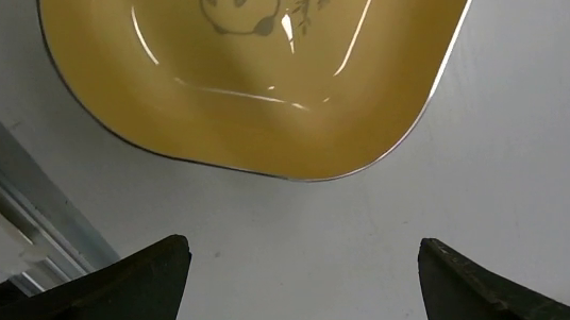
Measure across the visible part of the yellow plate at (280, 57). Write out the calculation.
Actual span ~ 14.1 cm
Edge pixels: (54, 60), (446, 60)
Span in pixels = 446 - 54 = 392 px
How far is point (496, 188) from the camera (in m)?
0.25
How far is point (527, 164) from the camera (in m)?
0.24
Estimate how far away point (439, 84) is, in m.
0.21
